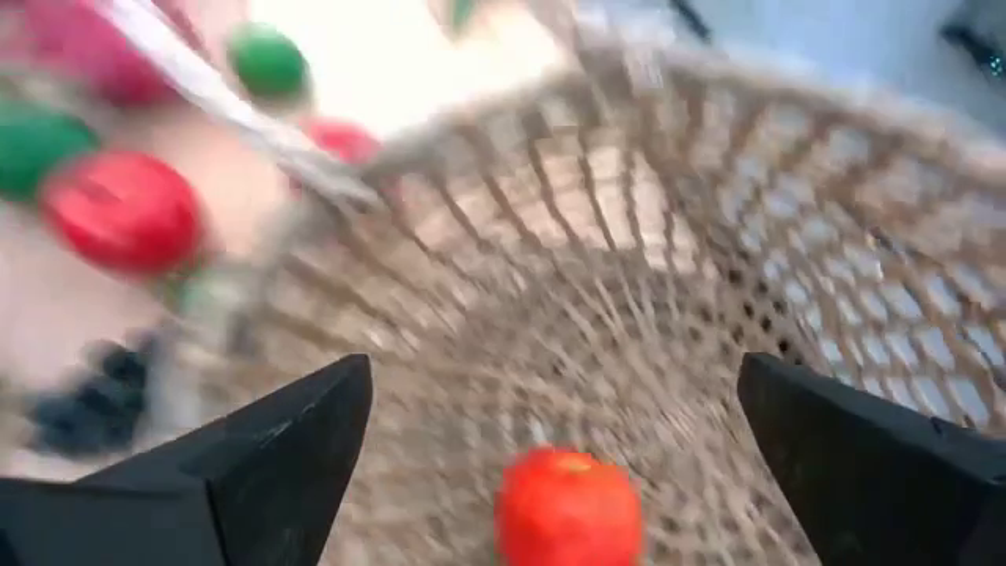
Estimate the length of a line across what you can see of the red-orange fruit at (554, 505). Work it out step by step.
Real size: about 6.6 cm
Endpoints: (495, 505), (640, 505)
Size in the image = 640 - 495 = 145 px
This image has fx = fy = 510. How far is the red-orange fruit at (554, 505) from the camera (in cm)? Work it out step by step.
Distance from the camera = focal length * real size / size in the image = 510 * 6.6 / 145 = 23.2 cm
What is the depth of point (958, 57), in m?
1.852
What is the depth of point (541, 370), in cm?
33.3
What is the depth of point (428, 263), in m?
0.308
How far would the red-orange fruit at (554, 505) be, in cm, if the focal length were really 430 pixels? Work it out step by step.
Distance from the camera = focal length * real size / size in the image = 430 * 6.6 / 145 = 19.6 cm
